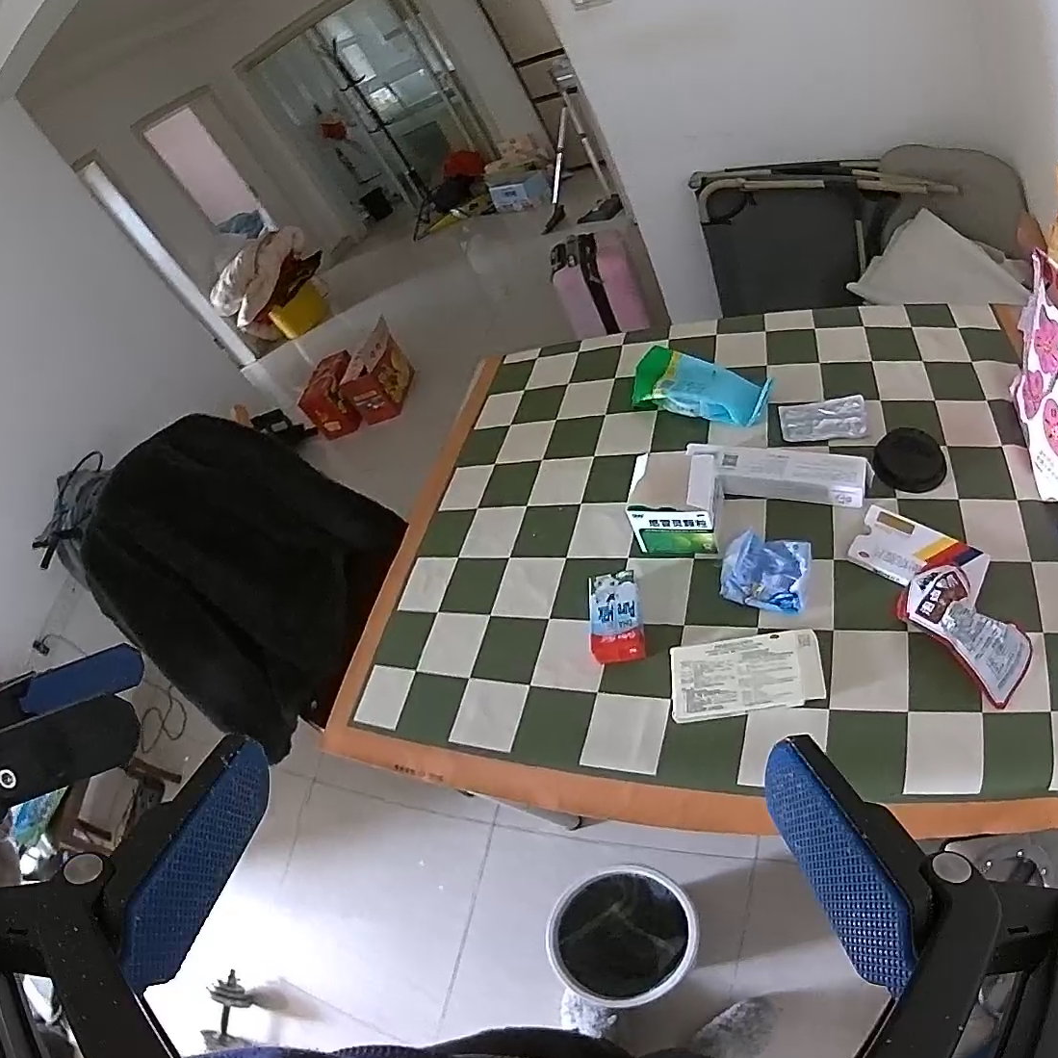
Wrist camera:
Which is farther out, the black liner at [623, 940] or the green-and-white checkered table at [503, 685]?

the black liner

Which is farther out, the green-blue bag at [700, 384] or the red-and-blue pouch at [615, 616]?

the green-blue bag

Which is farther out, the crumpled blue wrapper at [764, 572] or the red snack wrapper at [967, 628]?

the crumpled blue wrapper

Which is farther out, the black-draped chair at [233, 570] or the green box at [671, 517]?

the black-draped chair

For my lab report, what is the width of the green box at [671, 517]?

91 mm

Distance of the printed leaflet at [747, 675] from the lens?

501 mm

